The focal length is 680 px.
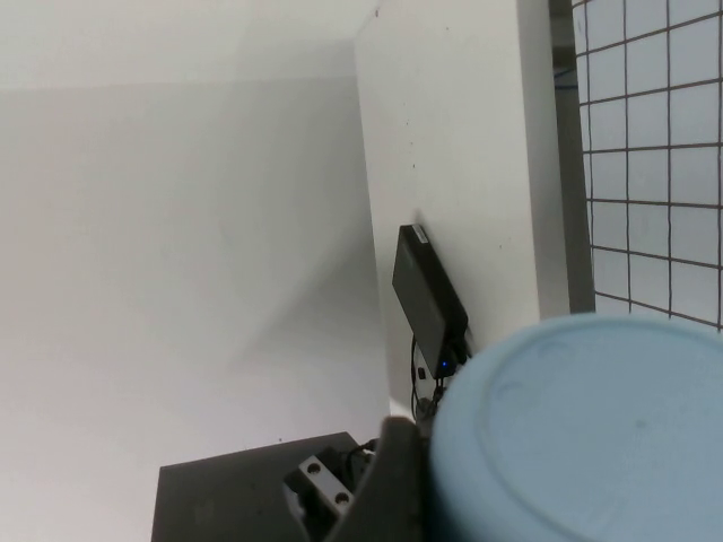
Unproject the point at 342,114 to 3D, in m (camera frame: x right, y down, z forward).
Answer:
(-0.017, -0.315, 1.303)

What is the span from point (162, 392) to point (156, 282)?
217 millimetres

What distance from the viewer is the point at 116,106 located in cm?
120.0

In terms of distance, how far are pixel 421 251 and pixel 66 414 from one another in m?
0.784

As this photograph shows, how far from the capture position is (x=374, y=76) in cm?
105.7

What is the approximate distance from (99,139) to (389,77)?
1.774 ft

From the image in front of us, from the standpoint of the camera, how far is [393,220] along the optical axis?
1.070 m

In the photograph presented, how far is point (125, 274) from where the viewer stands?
1260mm

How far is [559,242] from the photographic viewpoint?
65.7 centimetres

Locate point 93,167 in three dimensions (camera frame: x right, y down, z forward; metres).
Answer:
(-0.456, -0.197, 1.211)

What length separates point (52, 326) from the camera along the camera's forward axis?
49.09 inches

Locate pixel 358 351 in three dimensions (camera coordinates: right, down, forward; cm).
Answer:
(1.4, 15.1, 141.1)

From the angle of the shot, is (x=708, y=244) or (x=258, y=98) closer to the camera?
(x=708, y=244)

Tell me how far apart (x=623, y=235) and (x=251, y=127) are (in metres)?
0.843

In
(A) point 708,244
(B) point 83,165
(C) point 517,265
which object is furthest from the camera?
(B) point 83,165

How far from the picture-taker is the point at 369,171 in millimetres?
1151

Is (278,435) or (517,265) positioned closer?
(517,265)

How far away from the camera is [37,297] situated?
48.44 inches

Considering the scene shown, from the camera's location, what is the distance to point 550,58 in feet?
2.060

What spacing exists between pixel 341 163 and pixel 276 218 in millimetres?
167

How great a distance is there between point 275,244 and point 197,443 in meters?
0.427

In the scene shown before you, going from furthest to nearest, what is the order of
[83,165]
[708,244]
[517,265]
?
1. [83,165]
2. [517,265]
3. [708,244]

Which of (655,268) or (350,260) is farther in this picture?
(350,260)
